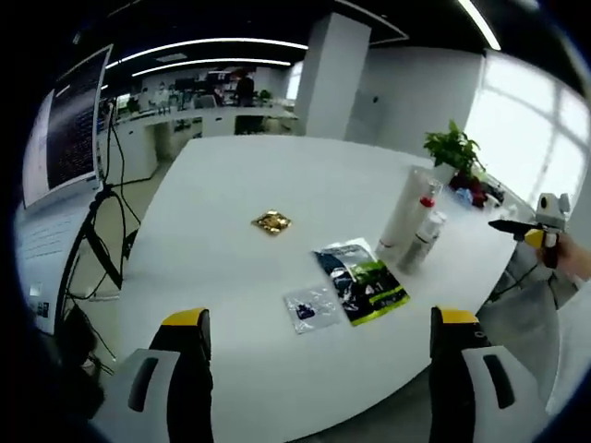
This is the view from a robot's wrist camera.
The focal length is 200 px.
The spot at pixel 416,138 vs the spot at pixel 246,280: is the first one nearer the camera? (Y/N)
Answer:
N
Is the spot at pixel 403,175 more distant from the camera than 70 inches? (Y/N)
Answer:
N
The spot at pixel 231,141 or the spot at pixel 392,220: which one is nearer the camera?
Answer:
the spot at pixel 392,220
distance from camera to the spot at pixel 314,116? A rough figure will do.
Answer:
about 98 inches
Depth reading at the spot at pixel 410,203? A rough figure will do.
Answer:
about 11 inches
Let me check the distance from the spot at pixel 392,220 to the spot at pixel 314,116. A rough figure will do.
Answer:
about 106 inches
